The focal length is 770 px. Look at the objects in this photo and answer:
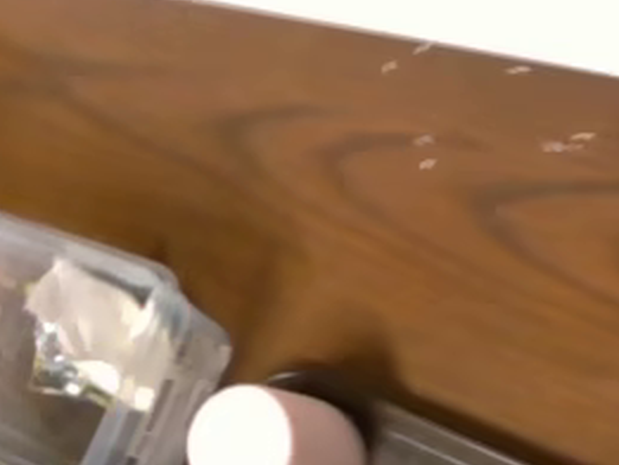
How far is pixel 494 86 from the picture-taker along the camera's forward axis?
0.50 meters

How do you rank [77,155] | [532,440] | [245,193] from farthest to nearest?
[77,155] > [245,193] > [532,440]

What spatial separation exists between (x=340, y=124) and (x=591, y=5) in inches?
7.08

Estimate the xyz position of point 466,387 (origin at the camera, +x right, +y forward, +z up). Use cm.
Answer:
(8.8, 42.4, -8.7)

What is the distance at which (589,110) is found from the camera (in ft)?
1.52

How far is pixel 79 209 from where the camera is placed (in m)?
0.59

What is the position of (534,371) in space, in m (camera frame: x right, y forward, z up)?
(0.123, 0.413, -0.076)

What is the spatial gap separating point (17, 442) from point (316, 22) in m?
0.36

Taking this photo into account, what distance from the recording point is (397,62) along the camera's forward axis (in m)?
0.53

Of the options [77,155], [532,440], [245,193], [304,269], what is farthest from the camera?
[77,155]

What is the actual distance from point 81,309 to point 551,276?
0.28 meters

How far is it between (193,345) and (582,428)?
0.22 meters

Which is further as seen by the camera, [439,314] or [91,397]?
[91,397]

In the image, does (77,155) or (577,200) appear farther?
(77,155)

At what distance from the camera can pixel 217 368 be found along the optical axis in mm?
469

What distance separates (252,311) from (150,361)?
0.347 feet

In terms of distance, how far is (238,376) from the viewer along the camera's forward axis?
481 mm

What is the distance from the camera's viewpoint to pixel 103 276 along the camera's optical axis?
1.453 feet

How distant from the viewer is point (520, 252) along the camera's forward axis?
0.44 meters

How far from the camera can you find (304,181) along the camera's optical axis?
52.3cm

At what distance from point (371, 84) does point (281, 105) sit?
0.223ft

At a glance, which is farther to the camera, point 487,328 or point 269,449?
point 487,328

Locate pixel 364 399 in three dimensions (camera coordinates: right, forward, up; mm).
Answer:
(32, 439, -97)
